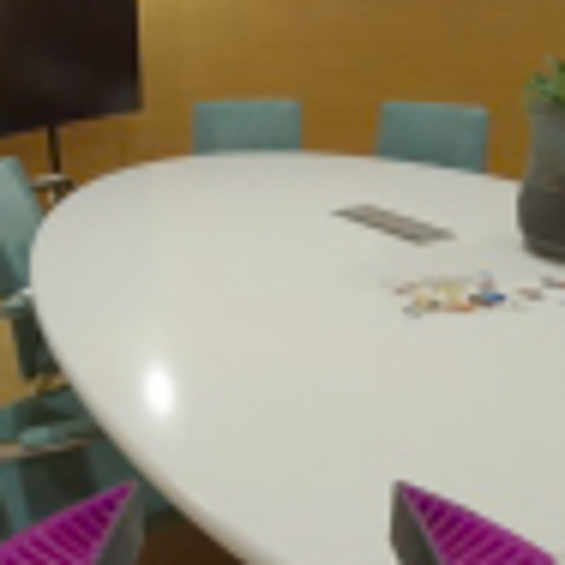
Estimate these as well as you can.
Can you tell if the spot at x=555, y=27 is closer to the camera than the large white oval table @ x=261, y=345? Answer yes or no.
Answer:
no
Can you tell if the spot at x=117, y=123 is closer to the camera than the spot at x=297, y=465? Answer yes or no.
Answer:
no
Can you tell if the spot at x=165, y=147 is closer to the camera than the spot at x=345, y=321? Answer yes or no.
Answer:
no
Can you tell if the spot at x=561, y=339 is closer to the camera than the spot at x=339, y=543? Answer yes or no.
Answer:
no
